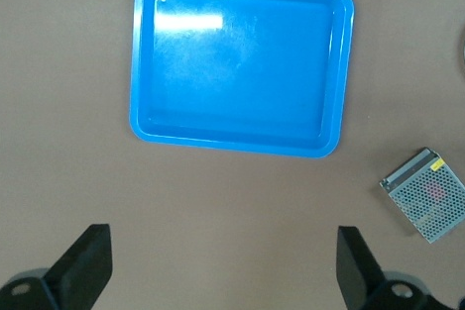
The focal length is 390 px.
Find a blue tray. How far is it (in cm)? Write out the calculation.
Position in the image: (241, 58)
Opposite edges: (132, 56), (346, 73)
Apparent size = sqrt((346 - 132)^2 + (73 - 56)^2) = 215 px
Actual size ≈ 33.1 cm
Distance = focal length * actual size / apparent size = 390 * 33.1 / 215 = 60.0 cm
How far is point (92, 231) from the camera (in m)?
0.142
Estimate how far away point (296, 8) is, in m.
0.602
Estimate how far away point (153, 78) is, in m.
0.624
